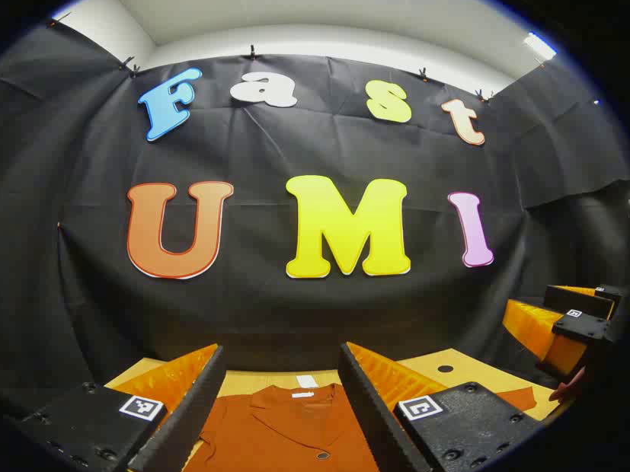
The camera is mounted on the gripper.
Between the point at (x=123, y=261) and the point at (x=236, y=94), the one closer to the camera is the point at (x=123, y=261).
Looking through the camera, the tabletop near (x=457, y=368) is about 53.3 centimeters away.
The camera is separated from the point at (x=130, y=332) by 51.3 centimeters.
The camera is separated from the point at (x=414, y=212) by 65.6 centimeters.
Along the camera's viewing axis, the point at (x=133, y=212) is 54.0 centimeters out.
From the viewpoint of this photo, the point at (x=363, y=308) is 60.2 centimeters away.
Measured in 3D, the distance from the point at (x=414, y=212) to the tabletop near (x=457, y=368) is 54.8 centimeters.
From the viewpoint of this photo, the point at (x=107, y=194) is 52.4 centimeters away.
